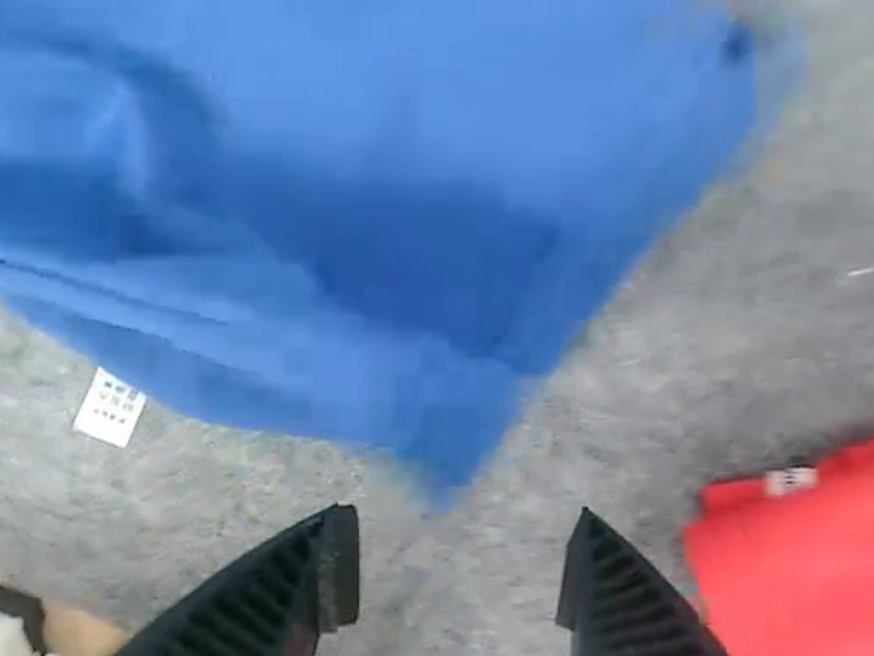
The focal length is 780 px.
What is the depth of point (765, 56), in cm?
16.7
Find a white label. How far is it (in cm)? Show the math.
Position in the image: (106, 405)
Opposite edges: (84, 398), (138, 422)
Size in pixels = √((138 - 84)² + (422 - 398)²) = 59 px
True size ≈ 1.6 cm
Depth = focal length · true size / size in pixels = 780 · 1.6 / 59 = 21.2 cm
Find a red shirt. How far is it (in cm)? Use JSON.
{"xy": [828, 594], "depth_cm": 20.3}
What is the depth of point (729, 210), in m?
0.182
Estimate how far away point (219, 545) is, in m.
0.234
